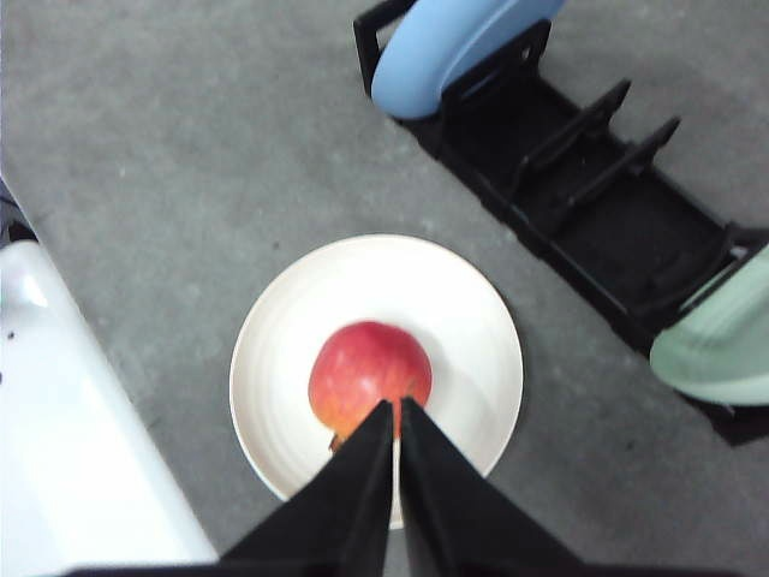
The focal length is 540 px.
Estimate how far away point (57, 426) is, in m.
0.40
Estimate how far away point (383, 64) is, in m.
0.34
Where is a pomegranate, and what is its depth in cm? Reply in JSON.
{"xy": [369, 363], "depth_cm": 32.0}
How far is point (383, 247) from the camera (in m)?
0.41
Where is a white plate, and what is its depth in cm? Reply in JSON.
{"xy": [404, 281], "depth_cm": 41.7}
